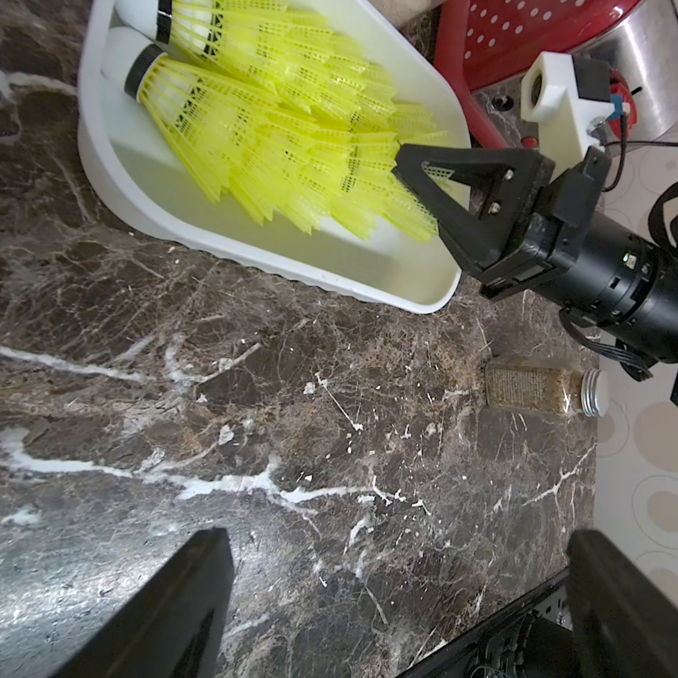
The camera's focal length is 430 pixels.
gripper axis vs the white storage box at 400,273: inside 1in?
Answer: No.
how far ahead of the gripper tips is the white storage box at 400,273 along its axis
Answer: 26.5cm.
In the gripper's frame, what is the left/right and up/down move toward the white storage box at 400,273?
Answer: 0.4cm to the right; 5.2cm down.
